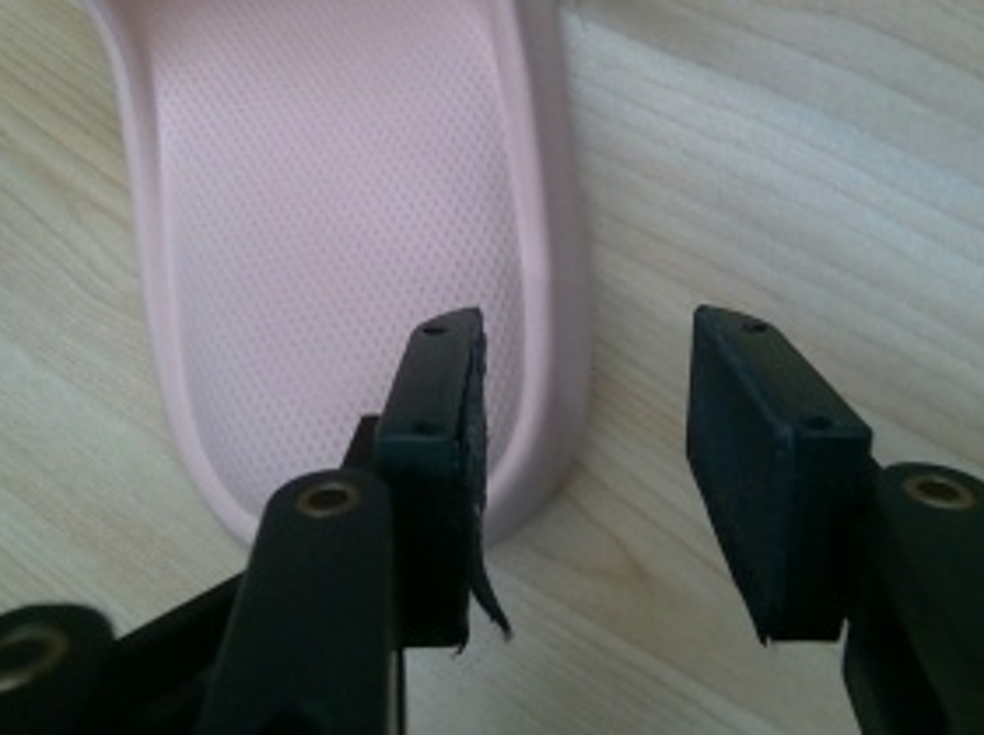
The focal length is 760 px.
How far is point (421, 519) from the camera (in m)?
0.073
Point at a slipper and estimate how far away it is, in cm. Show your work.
Pixel: (330, 26)
Edges: (137, 230), (568, 177)
Size in the image = sqrt((568 - 137)^2 + (230 - 177)^2) = 434 px
Physical size ≈ 8.6 cm
Depth = focal length * physical size / size in the image = 760 * 8.6 / 434 = 15.1 cm
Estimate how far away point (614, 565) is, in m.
0.159
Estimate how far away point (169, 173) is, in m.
0.150
